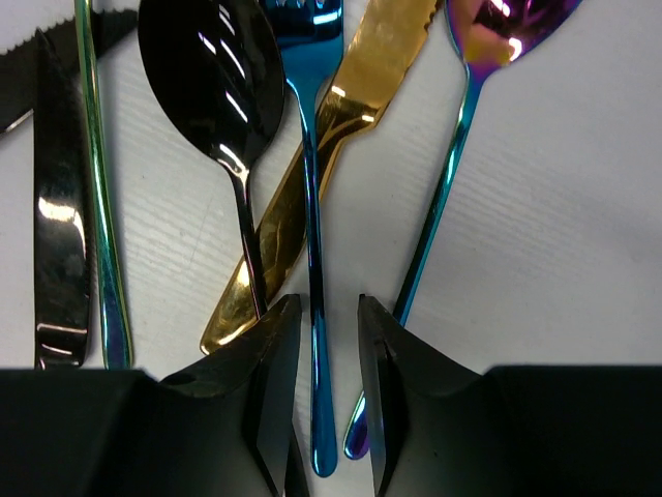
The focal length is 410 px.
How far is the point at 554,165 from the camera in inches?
5.17

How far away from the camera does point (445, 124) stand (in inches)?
5.04

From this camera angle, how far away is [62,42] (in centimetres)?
12.1

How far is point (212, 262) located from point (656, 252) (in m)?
0.156

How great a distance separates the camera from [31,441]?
3.1cm

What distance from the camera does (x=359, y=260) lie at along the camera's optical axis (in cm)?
14.4

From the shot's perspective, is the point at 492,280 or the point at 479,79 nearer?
the point at 479,79

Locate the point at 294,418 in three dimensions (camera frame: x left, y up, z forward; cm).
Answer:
(1.4, -7.1, 16.9)

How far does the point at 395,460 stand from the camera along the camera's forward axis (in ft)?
0.214

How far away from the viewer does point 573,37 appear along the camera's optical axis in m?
0.119

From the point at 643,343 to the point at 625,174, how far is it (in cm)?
6.8

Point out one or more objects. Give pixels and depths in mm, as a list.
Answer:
- black spoon (211, 62): 114 mm
- table (579, 259): 142 mm
- gold knife (342, 134): 127 mm
- blue fork (317, 207): 135 mm

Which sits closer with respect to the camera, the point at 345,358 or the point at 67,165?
the point at 67,165

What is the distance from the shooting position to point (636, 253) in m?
0.141

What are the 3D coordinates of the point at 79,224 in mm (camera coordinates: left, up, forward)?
(87, 8, 141)

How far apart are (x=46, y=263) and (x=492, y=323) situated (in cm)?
16.5
